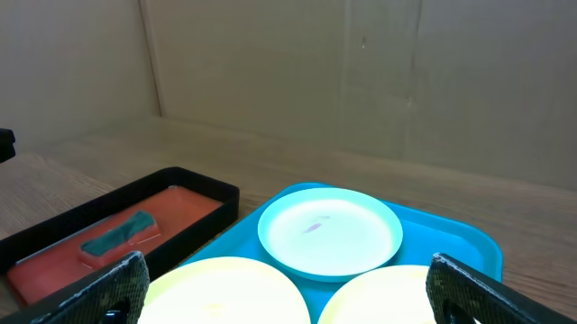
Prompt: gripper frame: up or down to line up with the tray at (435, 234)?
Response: down

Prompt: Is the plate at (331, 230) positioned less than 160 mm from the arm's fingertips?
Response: no

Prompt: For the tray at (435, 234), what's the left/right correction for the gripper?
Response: right 197 mm

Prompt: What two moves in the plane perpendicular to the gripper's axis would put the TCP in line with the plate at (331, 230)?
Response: right 60 mm, then down 182 mm

